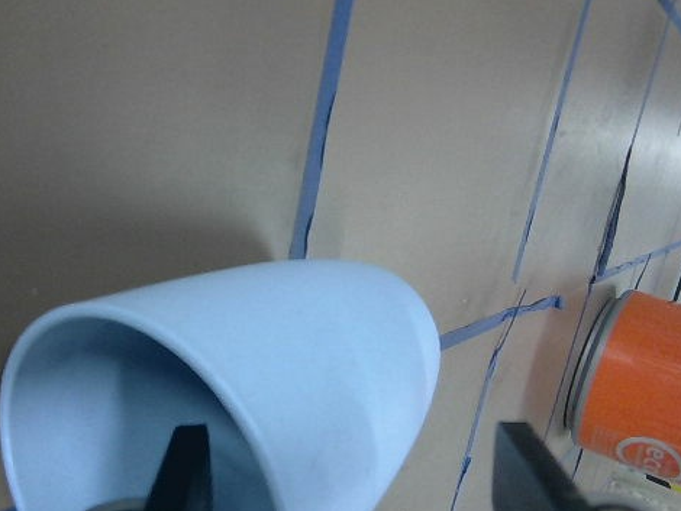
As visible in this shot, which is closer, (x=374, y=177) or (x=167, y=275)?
(x=167, y=275)

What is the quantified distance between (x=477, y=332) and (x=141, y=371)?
10.62 inches

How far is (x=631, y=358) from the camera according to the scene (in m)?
0.671

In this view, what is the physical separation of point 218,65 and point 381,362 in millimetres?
87

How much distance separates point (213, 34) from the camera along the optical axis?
0.171 meters

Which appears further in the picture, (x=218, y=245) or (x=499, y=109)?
(x=499, y=109)

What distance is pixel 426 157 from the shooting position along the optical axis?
28.8cm

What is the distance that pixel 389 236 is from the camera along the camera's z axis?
28.0cm

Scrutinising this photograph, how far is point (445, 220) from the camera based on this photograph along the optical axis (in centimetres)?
32.3

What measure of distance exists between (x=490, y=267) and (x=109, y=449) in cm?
27.2

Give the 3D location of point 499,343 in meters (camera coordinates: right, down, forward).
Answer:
(0.105, 0.059, 0.452)

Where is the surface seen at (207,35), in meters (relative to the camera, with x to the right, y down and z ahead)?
(-0.033, -0.055, 0.170)

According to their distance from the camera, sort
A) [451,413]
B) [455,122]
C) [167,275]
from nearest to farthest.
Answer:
1. [167,275]
2. [455,122]
3. [451,413]

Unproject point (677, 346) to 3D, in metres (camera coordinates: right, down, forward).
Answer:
(0.322, 0.088, 0.662)

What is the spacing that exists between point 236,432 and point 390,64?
5.44 inches

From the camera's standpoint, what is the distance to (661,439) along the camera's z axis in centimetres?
65.4

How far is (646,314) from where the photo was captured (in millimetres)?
697

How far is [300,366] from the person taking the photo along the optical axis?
126mm

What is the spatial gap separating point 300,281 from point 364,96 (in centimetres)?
10.6

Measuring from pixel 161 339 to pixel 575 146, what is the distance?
0.411m

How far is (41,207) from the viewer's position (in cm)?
14.3

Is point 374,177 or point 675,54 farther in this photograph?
point 675,54

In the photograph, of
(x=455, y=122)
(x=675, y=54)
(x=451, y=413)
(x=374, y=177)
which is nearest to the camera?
(x=374, y=177)
